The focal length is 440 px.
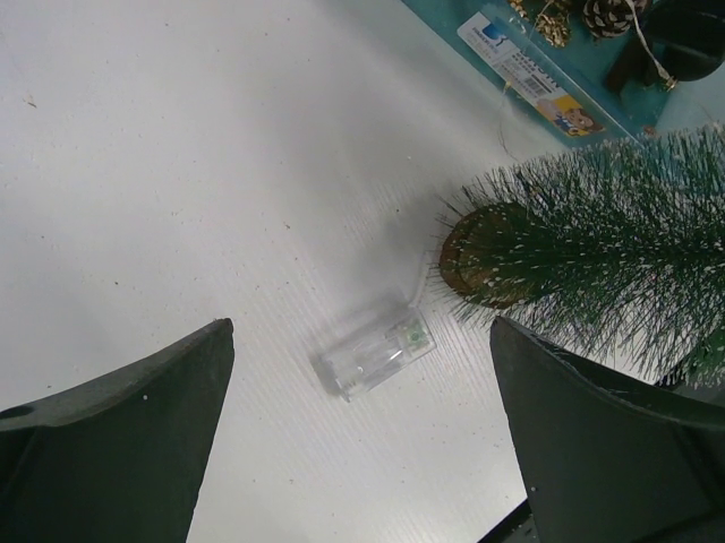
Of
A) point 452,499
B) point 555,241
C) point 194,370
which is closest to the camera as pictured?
point 194,370

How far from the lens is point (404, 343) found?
31.4 cm

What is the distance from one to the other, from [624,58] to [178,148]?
389 millimetres

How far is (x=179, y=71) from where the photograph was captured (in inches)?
11.13

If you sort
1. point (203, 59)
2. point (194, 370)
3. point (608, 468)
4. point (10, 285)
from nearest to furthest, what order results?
point (608, 468)
point (194, 370)
point (10, 285)
point (203, 59)

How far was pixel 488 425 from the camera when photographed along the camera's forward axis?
351 mm

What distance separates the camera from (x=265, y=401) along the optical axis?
11.66 inches

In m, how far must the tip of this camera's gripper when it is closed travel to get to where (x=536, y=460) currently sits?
0.07

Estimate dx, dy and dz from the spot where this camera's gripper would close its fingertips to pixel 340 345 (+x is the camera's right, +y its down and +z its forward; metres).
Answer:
(-0.016, 0.032, 0.162)

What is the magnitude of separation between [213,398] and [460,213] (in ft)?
0.85

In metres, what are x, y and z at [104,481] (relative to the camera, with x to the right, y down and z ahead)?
(-0.045, 0.036, 0.076)

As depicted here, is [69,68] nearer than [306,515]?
Yes

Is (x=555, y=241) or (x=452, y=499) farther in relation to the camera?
(x=452, y=499)

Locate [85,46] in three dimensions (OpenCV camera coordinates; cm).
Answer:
(-17.1, -13.9, 26.6)

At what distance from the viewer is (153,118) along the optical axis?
10.92 inches

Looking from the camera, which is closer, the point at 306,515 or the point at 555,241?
the point at 555,241

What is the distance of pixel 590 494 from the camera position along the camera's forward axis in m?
0.08

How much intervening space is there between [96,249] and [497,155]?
0.29 m

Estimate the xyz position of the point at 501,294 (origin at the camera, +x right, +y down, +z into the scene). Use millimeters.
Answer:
(75, 11, 247)

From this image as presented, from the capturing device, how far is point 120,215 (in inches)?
10.65

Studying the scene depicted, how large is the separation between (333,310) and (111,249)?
145mm

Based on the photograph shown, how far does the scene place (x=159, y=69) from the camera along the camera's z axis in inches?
10.98

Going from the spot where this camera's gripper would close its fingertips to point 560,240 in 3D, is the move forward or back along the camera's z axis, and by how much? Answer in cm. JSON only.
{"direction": "forward", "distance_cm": 7.8}

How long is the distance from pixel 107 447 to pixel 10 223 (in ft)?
0.81

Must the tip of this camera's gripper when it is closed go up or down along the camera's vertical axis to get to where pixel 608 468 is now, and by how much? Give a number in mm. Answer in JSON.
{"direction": "down", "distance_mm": 17}

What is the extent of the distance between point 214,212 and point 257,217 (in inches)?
1.09

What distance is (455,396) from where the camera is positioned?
0.34 metres
